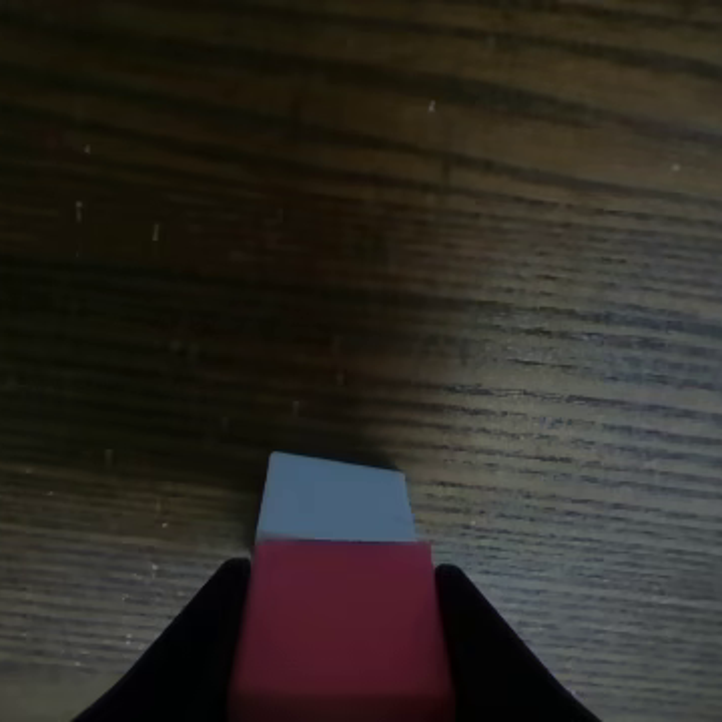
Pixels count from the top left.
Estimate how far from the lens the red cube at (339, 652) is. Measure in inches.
2.8 inches.
